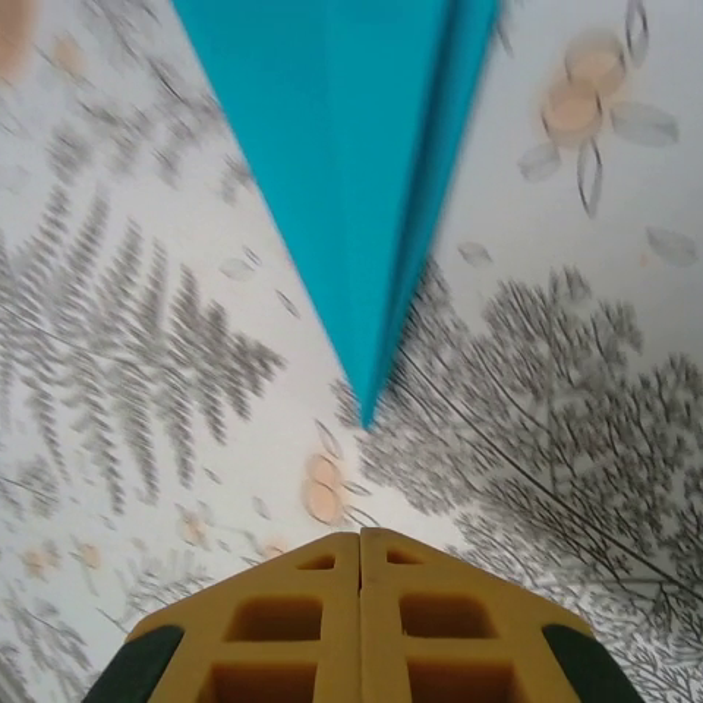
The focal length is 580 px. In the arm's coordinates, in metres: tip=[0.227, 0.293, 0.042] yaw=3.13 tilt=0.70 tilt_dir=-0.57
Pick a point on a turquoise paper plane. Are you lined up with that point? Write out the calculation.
Turquoise paper plane: pixel (344, 95)
Spot straight below the gripper: (445, 504)
Error right in the picture ≈ -0.019 m
Error up in the picture ≈ 0.081 m
Picture right, in the arm's axes = (cos(yaw), sin(yaw)) = (cos(3.13), sin(3.13)) = (-1.000, 0.012)
Picture up, in the arm's axes = (-sin(yaw), cos(yaw)) = (-0.012, -1.000)
Move = error right × picture right + error up × picture up = -0.019 × (-1.000, 0.012) + 0.081 × (-0.012, -1.000) = (0.018, -0.081) m
New position = tip + move = (0.227, 0.293) + (0.018, -0.081) = (0.245, 0.212) m
Length of the move = √(0.018² + (-0.081)²) = 0.083 m
Lined up (within 0.02 m)? 0.083 ≥ 0.02, so no
